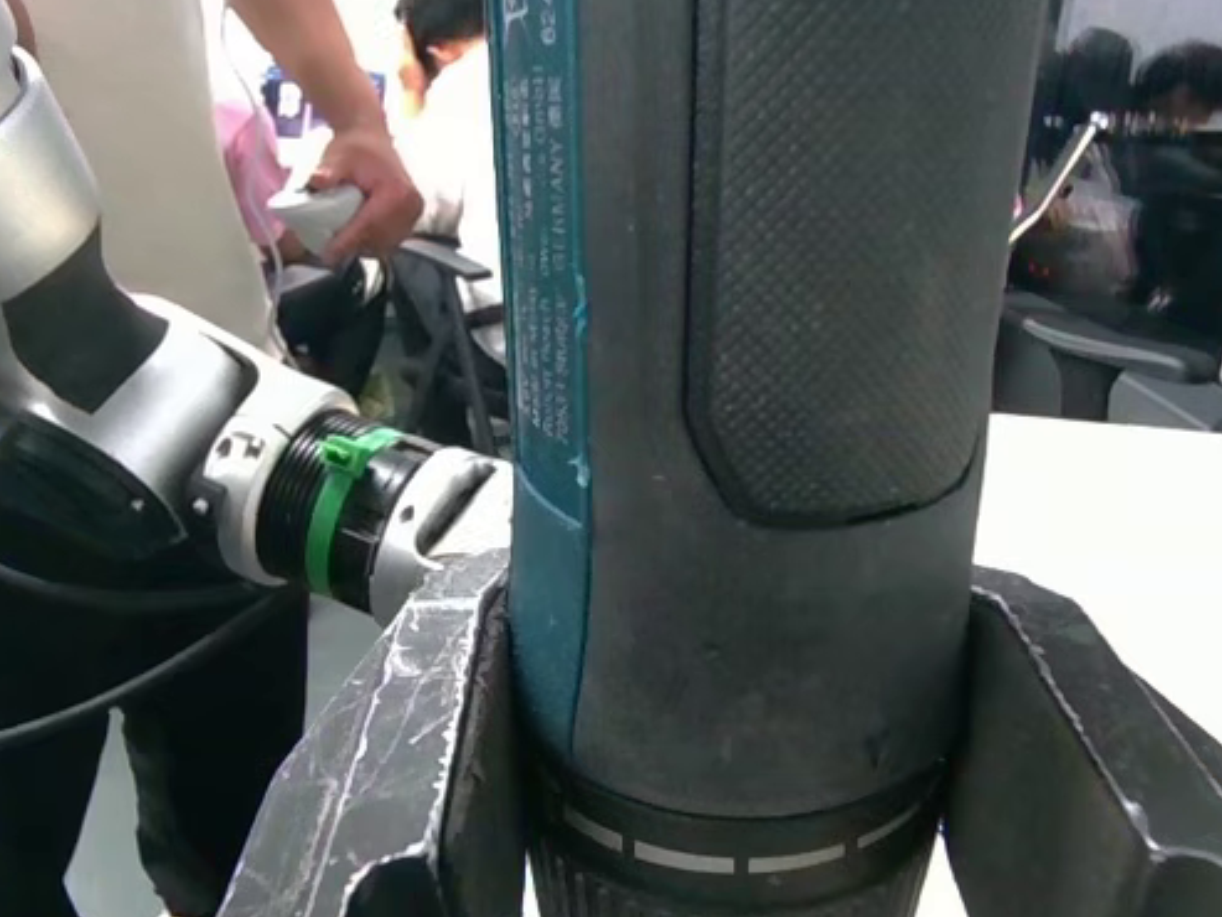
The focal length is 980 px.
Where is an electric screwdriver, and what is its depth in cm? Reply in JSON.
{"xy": [759, 105], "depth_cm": 5.6}
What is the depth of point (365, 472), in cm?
27.9
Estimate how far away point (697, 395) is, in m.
0.06
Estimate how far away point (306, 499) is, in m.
0.28
